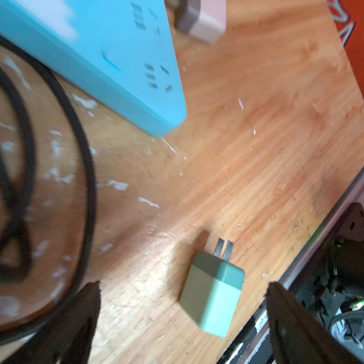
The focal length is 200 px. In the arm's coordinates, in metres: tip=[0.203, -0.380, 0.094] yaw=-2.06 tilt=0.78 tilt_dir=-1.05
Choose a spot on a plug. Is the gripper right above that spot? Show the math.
Plug: at (214, 293)
Spot straight below the gripper: (135, 259)
Offset right in the picture ≈ 0.047 m
Offset up in the picture ≈ -0.019 m
Picture right, in the arm's axes = (cos(yaw), sin(yaw)) = (cos(-2.06), sin(-2.06)) = (-0.470, -0.883)
Picture up, in the arm's axes = (-sin(yaw), cos(yaw)) = (0.883, -0.470)
Move = offset right × picture right + offset up × picture up = 0.047 × (-0.470, -0.883) + (-0.019) × (0.883, -0.470) = (-0.039, -0.033) m
New position = tip + move = (0.203, -0.380) + (-0.039, -0.033) = (0.164, -0.413) m
Length of the move = √((-0.039)² + (-0.033)²) = 0.051 m
Lined up (within 0.02 m)? 0.051 ≥ 0.02, so no
